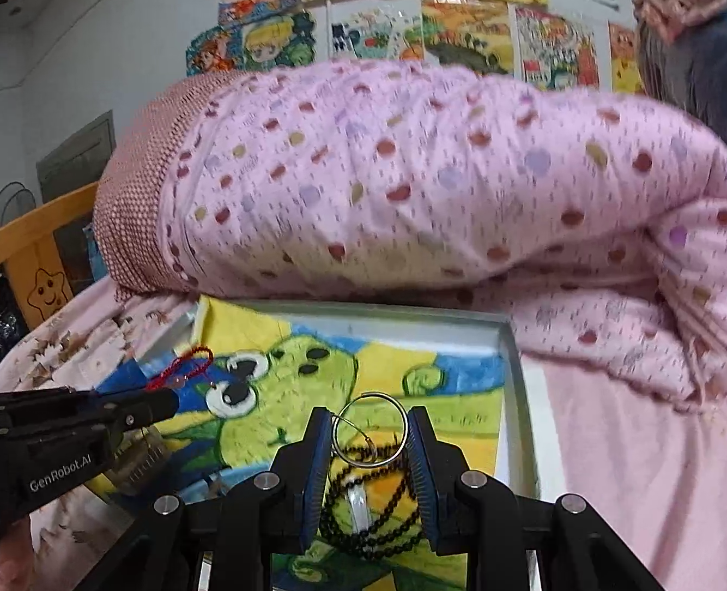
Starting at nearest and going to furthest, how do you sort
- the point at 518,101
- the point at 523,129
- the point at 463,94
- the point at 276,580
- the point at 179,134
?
1. the point at 276,580
2. the point at 523,129
3. the point at 518,101
4. the point at 463,94
5. the point at 179,134

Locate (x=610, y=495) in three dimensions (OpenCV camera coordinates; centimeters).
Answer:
(17.1, 13.1, 15.2)

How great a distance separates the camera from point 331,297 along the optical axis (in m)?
0.356

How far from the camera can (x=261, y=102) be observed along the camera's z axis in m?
0.364

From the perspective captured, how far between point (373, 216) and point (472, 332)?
0.461ft

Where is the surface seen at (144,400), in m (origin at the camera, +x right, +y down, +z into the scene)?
(-0.119, 0.053, 0.146)

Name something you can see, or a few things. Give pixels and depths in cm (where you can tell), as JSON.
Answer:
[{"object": "red bracelet", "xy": [183, 369]}, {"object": "tray", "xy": [513, 389], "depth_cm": 23.4}, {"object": "silver ring bangle", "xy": [371, 429]}]

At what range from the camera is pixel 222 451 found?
226mm

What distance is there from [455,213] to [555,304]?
14.8cm

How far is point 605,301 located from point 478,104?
0.218m

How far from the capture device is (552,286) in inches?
11.75

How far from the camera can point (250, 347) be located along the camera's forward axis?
1.110 ft

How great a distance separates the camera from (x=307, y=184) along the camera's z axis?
11.24 inches

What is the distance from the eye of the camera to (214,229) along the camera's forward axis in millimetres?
328

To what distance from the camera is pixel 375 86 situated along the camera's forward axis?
1.052 ft

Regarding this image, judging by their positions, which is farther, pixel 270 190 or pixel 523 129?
pixel 270 190

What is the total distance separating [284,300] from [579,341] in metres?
0.319

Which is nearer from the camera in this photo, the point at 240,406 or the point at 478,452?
the point at 478,452
